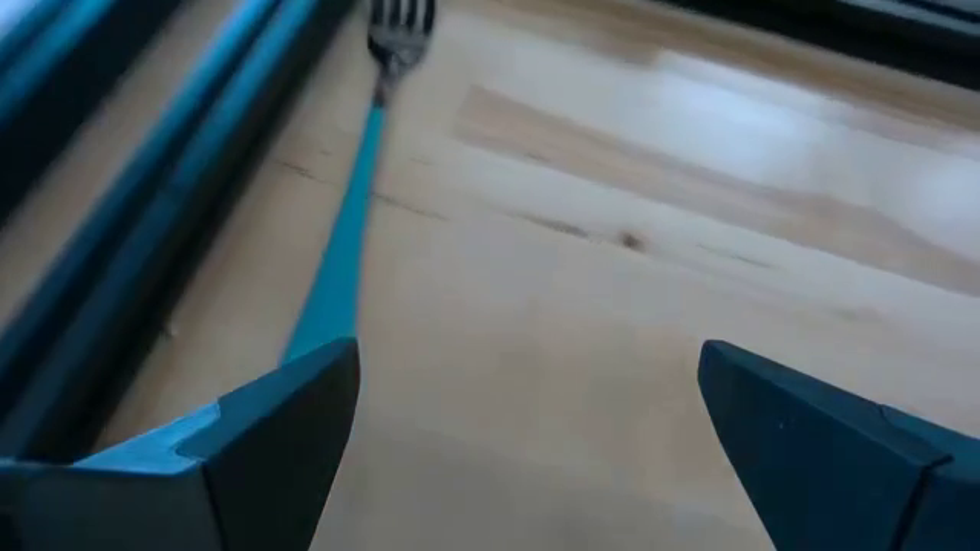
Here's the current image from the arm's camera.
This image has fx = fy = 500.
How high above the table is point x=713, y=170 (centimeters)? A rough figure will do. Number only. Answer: 0
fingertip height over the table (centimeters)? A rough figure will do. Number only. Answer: 3
